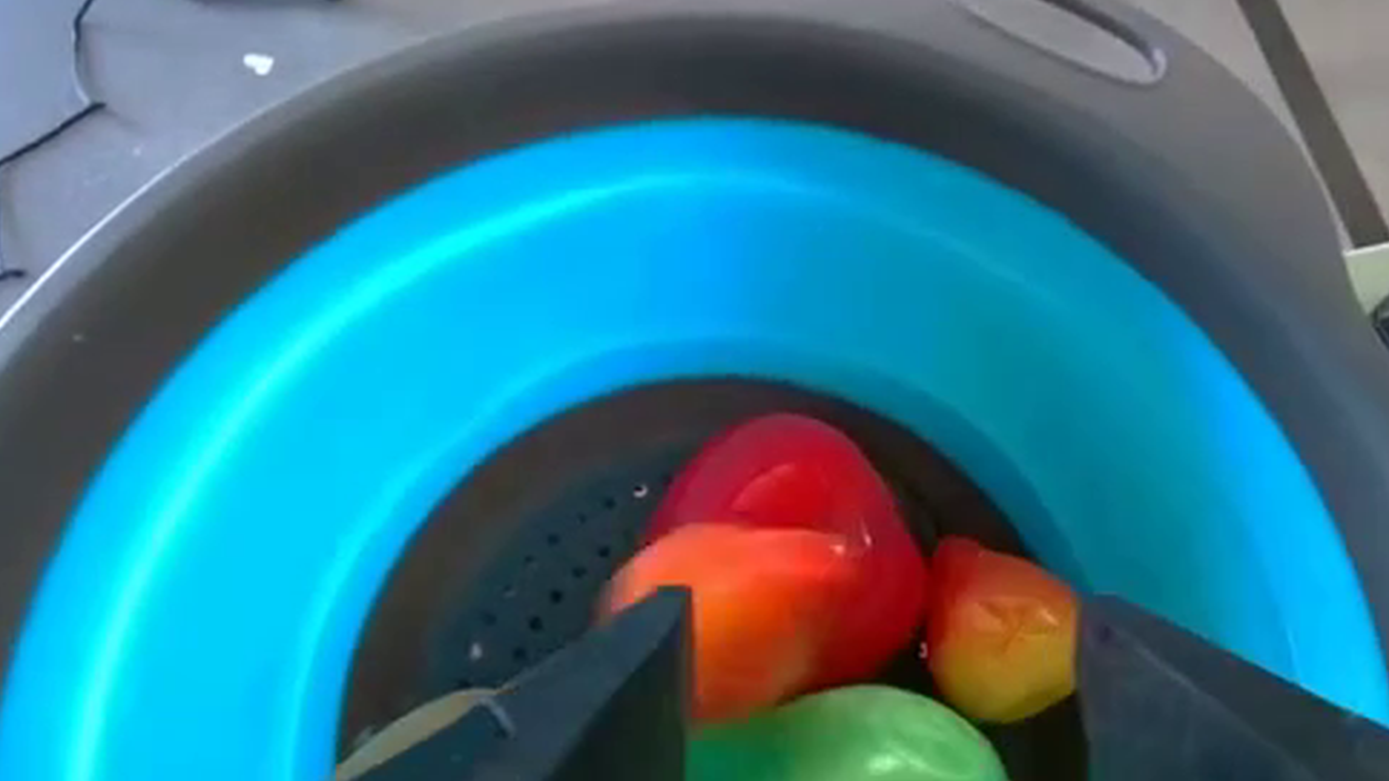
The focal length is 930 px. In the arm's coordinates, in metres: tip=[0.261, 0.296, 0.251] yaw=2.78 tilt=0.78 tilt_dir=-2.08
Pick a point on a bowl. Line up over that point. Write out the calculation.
Bowl: pixel (225, 538)
Going straight down, the gripper lands at: (827, 709)
Offset right in the picture ≈ -0.088 m
Offset up in the picture ≈ 0.019 m
Picture right, in the arm's axes = (cos(yaw), sin(yaw)) = (cos(2.78), sin(2.78)) = (-0.935, 0.354)
Picture up, in the arm's axes = (-sin(yaw), cos(yaw)) = (-0.354, -0.935)
Move = offset right · picture right + offset up · picture up = -0.088 · (-0.935, 0.354) + 0.019 · (-0.354, -0.935) = (0.076, -0.049) m
Goal = tip + move = (0.261, 0.296) + (0.076, -0.049) = (0.337, 0.247) m
Length of the move = √(0.076² + (-0.049)²) = 0.090 m
Lined up to begin with (within 0.02 m)? 0.090 ≥ 0.02, so no
